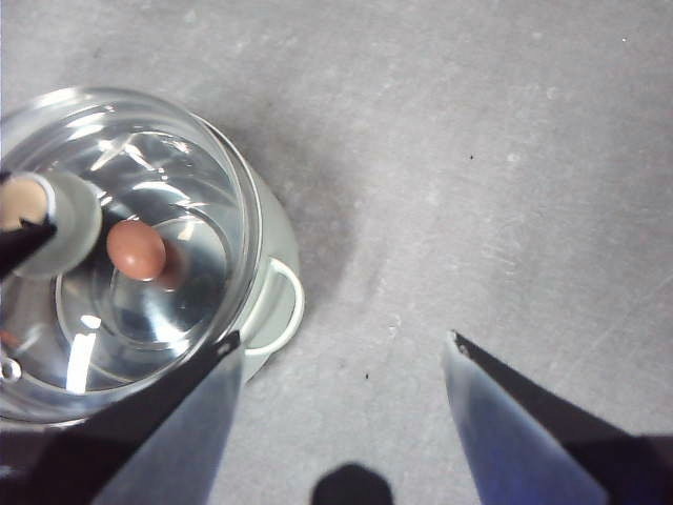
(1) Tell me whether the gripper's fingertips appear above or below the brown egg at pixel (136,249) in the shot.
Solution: below
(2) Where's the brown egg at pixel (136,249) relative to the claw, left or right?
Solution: left
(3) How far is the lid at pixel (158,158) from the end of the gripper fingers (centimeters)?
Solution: 30.8 centimeters
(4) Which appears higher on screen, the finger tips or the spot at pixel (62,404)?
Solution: the finger tips
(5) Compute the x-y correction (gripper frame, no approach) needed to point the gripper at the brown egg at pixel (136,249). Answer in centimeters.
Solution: left: 16.8 centimeters / down: 6.6 centimeters
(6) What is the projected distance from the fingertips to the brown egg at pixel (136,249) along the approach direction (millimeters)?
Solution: 244 millimeters
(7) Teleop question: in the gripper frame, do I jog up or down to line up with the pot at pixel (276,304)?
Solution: down
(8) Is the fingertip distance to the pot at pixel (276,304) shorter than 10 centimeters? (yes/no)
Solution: no
